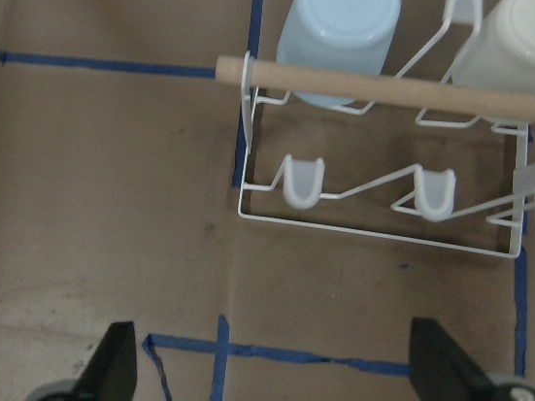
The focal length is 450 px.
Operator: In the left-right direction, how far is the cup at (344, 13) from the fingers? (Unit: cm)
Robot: right by 4.5 centimetres
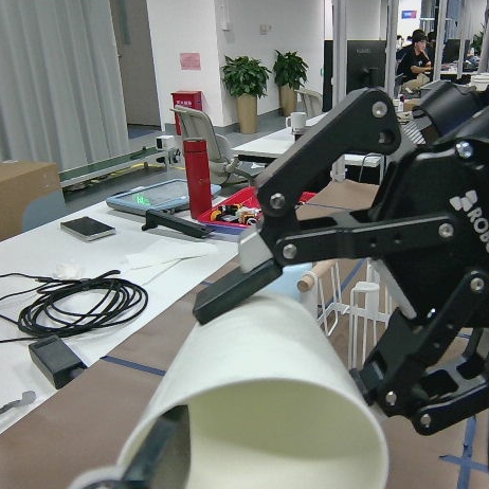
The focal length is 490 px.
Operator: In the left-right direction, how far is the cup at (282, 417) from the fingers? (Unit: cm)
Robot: left by 2.1 centimetres
